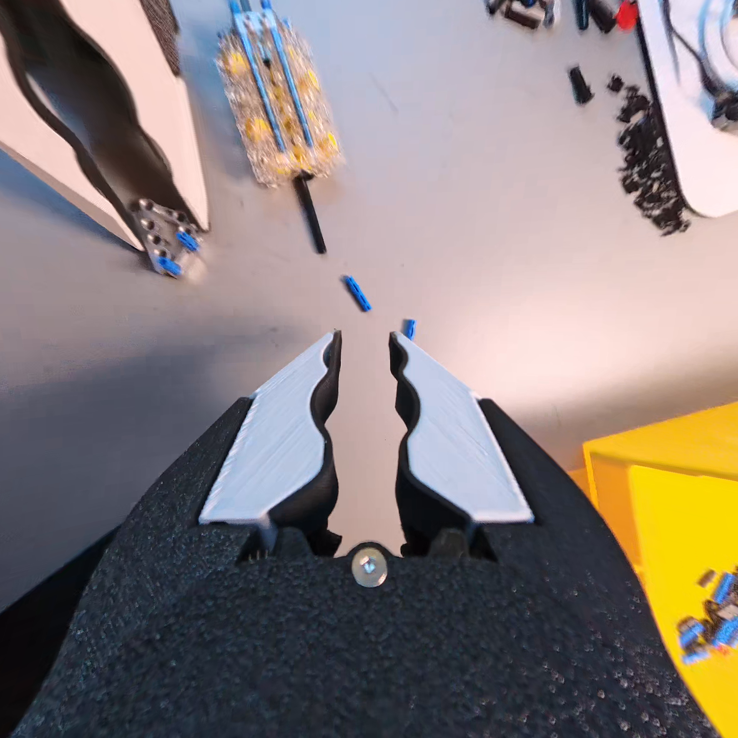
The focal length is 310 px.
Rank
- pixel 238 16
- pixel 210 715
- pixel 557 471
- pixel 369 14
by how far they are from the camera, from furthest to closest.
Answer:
pixel 369 14, pixel 238 16, pixel 557 471, pixel 210 715

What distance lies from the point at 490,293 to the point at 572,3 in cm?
20.4

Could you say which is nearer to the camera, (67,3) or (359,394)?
(67,3)

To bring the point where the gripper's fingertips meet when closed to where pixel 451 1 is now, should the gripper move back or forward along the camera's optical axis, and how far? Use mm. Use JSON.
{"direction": "forward", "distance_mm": 44}

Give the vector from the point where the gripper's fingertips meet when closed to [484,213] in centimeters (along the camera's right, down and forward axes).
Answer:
(7.7, -8.9, 5.3)

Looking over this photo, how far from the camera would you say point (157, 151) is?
0.472ft

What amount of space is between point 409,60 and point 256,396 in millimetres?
233

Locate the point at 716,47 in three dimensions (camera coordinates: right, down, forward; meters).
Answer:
(0.245, -0.226, 0.218)

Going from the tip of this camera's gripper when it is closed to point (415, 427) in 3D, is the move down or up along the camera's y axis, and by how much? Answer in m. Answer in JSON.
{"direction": "down", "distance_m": 0.030}

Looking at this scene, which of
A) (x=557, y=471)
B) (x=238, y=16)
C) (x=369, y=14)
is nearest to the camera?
(x=557, y=471)

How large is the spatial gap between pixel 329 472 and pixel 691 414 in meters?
0.30

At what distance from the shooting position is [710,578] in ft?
0.77

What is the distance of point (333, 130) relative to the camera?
0.19m

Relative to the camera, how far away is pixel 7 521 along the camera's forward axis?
0.17 metres

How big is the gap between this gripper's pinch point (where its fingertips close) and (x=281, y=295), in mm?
71

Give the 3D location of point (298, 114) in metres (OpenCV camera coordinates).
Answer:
(-0.038, -0.135, 0.165)

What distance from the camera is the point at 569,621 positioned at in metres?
0.05

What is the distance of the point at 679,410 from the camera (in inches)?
9.24

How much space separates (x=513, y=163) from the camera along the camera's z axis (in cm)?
20.8

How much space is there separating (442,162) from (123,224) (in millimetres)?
186

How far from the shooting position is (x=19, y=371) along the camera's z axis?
0.17m

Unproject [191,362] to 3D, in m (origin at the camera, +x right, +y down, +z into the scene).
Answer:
(-0.104, -0.004, 0.182)

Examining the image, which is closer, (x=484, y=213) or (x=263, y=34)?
(x=263, y=34)

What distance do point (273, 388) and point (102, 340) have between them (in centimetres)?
14.1

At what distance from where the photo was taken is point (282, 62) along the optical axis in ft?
0.53

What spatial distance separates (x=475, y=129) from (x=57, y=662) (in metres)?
0.28
